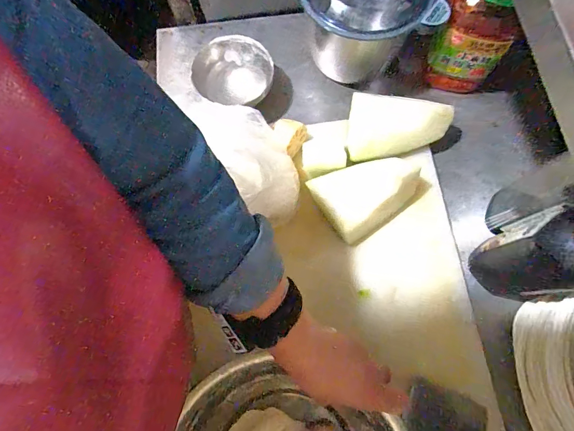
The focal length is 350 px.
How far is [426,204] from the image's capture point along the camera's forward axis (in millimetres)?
520

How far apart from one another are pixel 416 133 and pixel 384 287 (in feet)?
0.76

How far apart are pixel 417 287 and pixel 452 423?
0.17 m

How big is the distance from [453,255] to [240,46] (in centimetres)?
45.3

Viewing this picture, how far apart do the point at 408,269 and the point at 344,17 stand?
0.36 metres

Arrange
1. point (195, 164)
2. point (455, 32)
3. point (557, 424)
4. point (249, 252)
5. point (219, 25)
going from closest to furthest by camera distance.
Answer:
point (195, 164), point (249, 252), point (557, 424), point (455, 32), point (219, 25)

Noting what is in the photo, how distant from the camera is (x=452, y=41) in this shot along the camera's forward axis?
19.67 inches

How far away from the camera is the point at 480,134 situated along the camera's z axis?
56.7 cm

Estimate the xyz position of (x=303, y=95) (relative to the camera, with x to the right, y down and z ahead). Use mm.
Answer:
(28, -200, 588)

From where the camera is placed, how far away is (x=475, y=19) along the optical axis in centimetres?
47.0

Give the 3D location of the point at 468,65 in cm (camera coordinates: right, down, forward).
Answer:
(27.5, -22.7, 53.4)

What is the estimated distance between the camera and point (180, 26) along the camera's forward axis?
639 millimetres

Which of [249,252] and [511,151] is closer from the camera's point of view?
[249,252]

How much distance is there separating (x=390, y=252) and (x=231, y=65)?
1.266 feet

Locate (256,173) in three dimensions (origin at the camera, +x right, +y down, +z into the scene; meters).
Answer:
(-0.037, -0.050, 0.419)

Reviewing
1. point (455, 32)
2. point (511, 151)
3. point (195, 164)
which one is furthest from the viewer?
point (511, 151)

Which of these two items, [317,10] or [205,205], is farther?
[317,10]

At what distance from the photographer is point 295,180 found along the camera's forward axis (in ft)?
1.52

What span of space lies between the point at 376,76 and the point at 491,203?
0.28 m

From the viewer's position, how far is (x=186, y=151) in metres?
0.24

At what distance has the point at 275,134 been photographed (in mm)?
482

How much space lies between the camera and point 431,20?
0.47m
